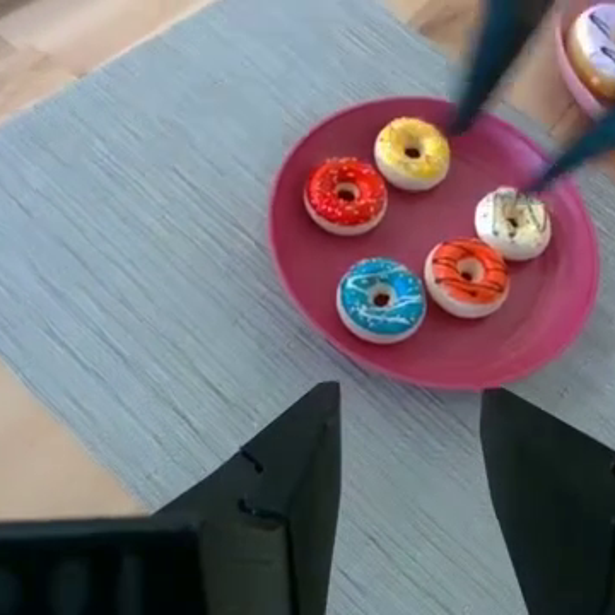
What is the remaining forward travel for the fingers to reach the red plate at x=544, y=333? 20.9 centimeters
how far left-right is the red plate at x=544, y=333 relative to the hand 9.3 centimeters right
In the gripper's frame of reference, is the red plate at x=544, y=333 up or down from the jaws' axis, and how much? 6.7 centimeters down
